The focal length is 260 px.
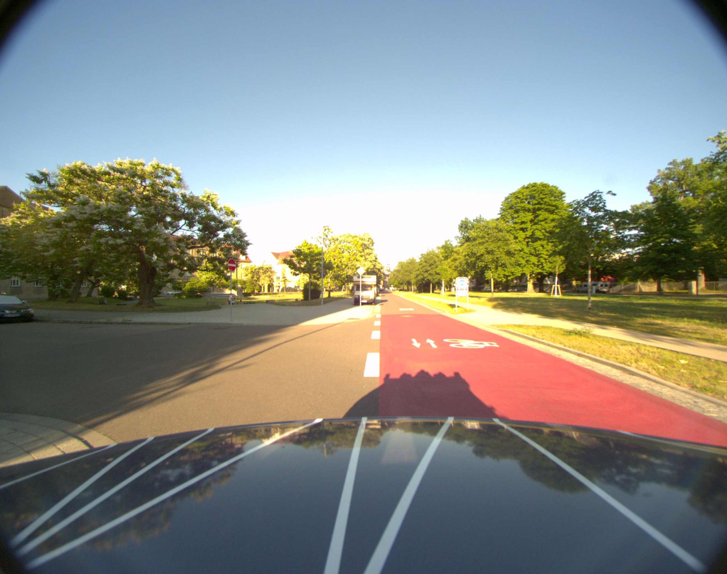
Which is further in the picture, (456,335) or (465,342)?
(456,335)

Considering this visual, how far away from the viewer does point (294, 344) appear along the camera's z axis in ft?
24.4

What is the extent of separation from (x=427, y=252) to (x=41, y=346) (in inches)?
2066

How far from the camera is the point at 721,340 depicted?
6570mm

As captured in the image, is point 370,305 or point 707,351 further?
point 370,305

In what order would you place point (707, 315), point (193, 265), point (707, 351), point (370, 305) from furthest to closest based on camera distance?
point (370, 305) → point (193, 265) → point (707, 315) → point (707, 351)

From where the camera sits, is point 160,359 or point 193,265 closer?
point 160,359

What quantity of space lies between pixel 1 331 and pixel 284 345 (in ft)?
41.8

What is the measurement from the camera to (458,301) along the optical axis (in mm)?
24813

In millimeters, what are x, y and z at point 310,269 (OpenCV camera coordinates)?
(-5226, -1937, 24313)

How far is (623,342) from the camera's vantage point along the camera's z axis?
6.86 m

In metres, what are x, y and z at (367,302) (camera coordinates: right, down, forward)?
(0.23, 1.16, 23.23)

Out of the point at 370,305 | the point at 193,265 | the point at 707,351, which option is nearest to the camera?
the point at 707,351

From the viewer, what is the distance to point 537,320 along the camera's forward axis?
37.6 ft

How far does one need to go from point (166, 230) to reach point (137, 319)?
6.09 m

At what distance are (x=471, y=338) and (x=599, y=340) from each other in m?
3.29

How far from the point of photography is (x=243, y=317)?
46.6 feet

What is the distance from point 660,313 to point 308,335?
15751mm

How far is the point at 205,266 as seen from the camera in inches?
810

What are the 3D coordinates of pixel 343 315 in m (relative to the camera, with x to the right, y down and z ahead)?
(-1.33, 1.57, 15.72)

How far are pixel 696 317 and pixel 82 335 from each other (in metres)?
23.6

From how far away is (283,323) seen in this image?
39.5ft

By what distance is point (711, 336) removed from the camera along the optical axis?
273 inches
